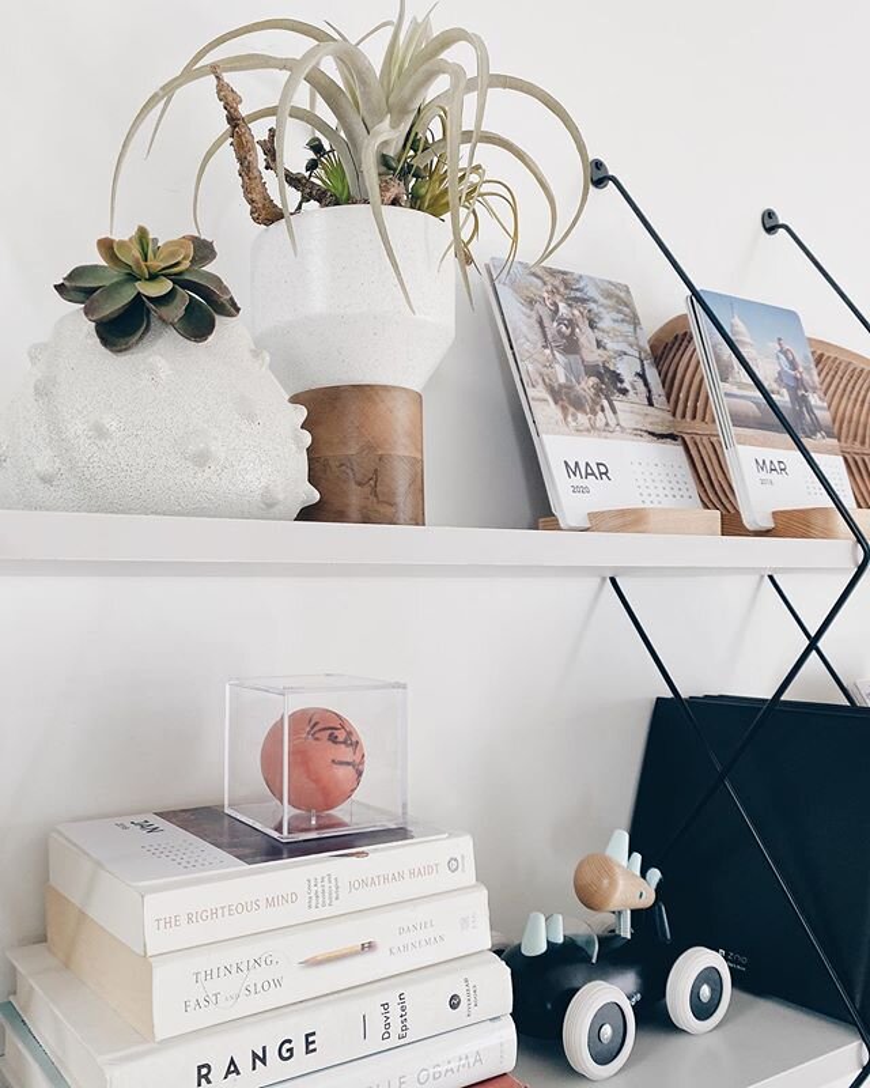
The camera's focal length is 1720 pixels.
Grasp planning: width of the textured white vase seen at column 352, row 298?

Close to 128 millimeters.

Need to know how long the small green plant sprout is before moving on.

It's 102 millimeters long.

Checking: how far is the small green plant sprout from my camera right now?

Approximately 1002 millimeters.

In the actual world, the small green plant sprout seen at column 150, row 289 is how far from the textured white vase seen at column 352, row 298?

Somewhere around 145 millimeters.

